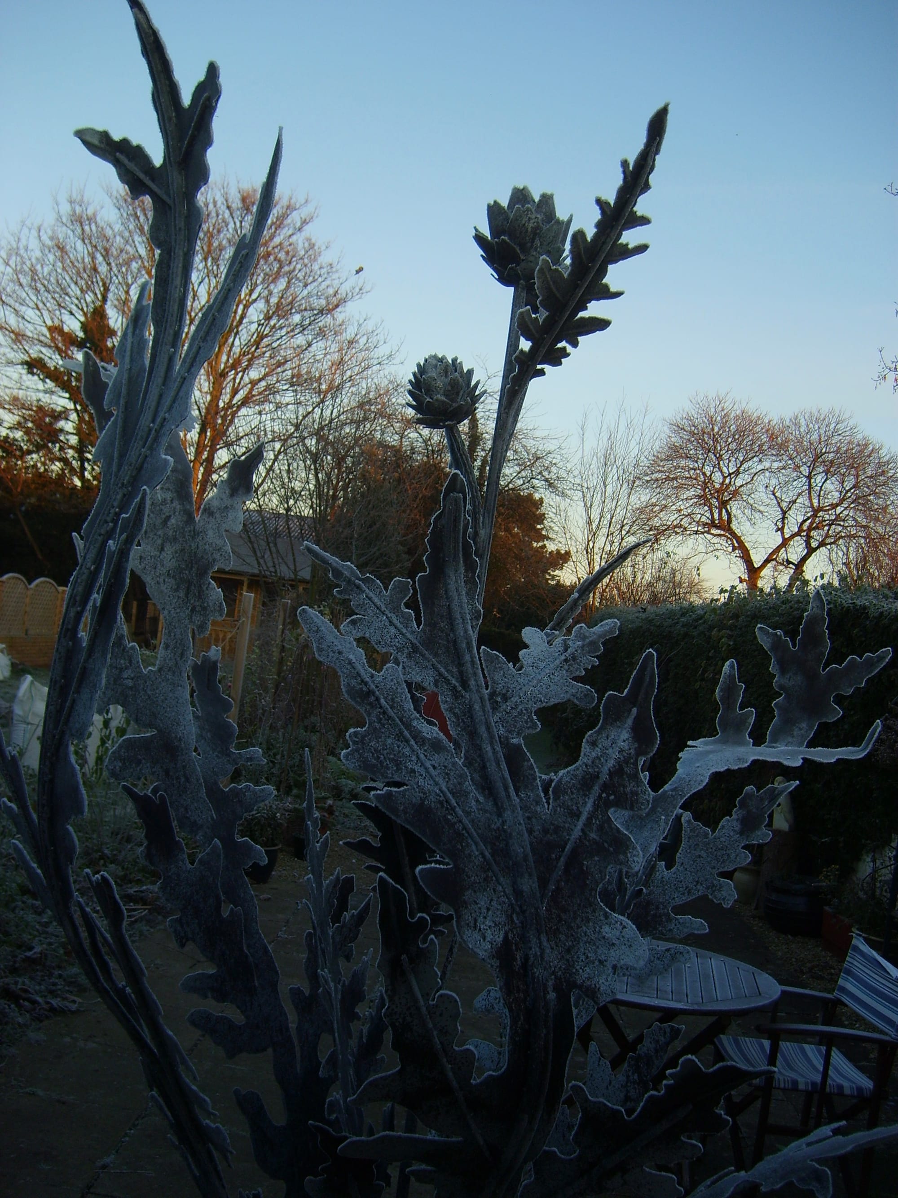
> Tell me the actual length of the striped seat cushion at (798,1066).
About 1.4 feet
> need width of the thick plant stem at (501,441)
About 0.1 feet
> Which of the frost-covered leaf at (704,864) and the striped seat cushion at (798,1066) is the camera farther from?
The striped seat cushion
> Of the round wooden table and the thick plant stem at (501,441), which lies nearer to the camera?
The thick plant stem
